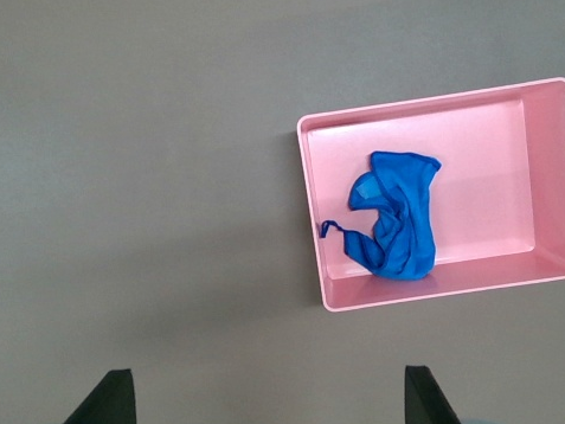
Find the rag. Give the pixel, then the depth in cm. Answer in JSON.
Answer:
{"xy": [398, 219], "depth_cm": 61.9}

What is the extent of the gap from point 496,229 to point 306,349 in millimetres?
328

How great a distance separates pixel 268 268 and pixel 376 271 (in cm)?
15.4

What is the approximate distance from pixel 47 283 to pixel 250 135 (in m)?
0.373

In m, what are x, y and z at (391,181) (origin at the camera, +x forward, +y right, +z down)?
(0.615, 0.148, -0.041)

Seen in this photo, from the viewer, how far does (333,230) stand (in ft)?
2.148

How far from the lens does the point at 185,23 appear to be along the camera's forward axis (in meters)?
0.622

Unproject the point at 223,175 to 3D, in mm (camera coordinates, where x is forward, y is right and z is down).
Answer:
(650, -83, -51)

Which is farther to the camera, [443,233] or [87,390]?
[87,390]

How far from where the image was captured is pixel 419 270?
62.0cm

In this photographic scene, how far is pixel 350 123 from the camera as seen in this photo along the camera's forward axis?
628 mm

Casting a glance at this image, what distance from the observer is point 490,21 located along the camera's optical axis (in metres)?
0.598

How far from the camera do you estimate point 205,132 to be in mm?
642

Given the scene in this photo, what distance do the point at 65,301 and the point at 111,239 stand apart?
0.121 meters

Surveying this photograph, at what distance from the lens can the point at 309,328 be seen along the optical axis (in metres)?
0.677

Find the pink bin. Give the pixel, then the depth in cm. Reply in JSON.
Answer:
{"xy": [486, 154], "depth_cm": 62.6}

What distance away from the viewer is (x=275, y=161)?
25.32 inches

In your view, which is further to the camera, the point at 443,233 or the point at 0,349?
the point at 0,349
